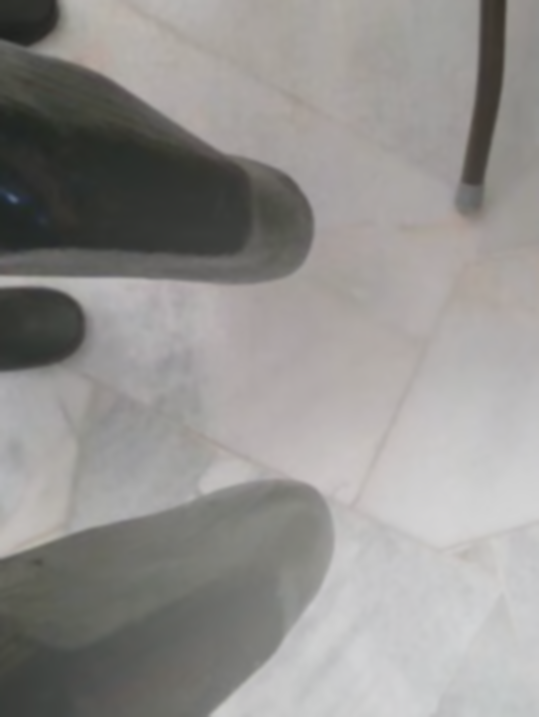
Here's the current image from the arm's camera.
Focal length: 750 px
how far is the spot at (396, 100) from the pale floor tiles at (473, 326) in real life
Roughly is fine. 22 cm.
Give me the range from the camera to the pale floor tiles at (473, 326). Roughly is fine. 69 cm.
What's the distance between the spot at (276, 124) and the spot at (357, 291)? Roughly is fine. 17 cm.
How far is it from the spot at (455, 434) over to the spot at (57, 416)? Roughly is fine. 36 cm.
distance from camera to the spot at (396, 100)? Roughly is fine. 68 cm.
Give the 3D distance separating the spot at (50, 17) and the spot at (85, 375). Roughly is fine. 32 cm.
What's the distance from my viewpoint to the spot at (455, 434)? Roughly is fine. 69 cm.
